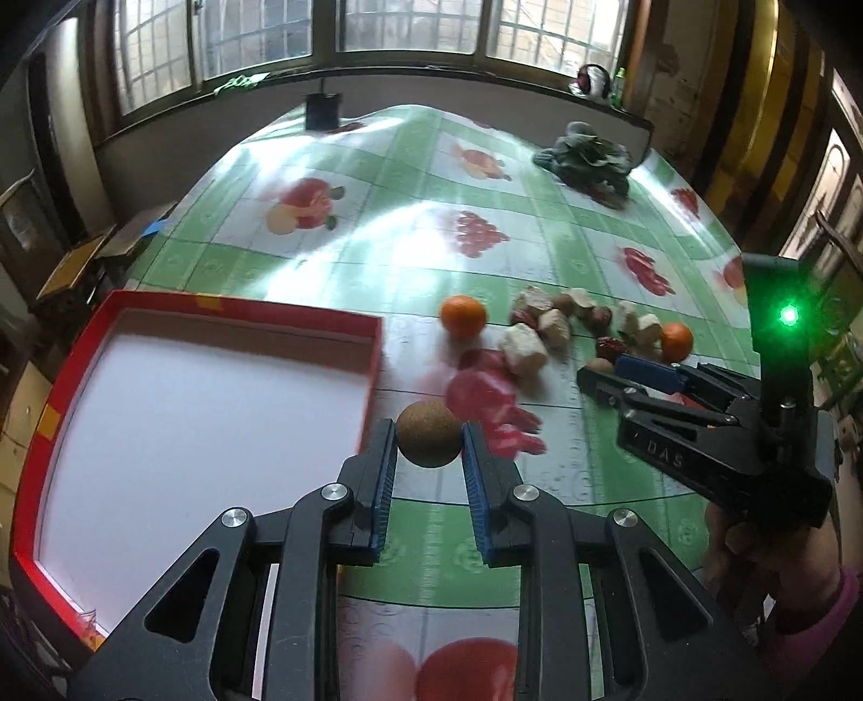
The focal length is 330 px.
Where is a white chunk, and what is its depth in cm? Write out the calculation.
Position in the image: (526, 354)
Endpoints: (509, 326), (536, 373)
Apparent span = sqrt((536 - 509)^2 + (373 - 326)^2) = 54 px
Actual span: about 3.6 cm
Distance = focal length * actual span / apparent span = 330 * 3.6 / 54 = 22.0 cm
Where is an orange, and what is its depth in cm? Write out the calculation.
Position in the image: (463, 315)
Endpoints: (441, 321), (486, 312)
Apparent span = sqrt((486 - 441)^2 + (321 - 312)^2) = 46 px
Actual span: about 3.2 cm
Distance = focal length * actual span / apparent span = 330 * 3.2 / 46 = 23.0 cm
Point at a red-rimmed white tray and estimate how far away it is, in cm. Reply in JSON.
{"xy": [187, 407], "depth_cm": 17.7}
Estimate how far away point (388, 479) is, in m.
0.092
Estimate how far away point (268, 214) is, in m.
0.298
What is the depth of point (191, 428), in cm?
16.9
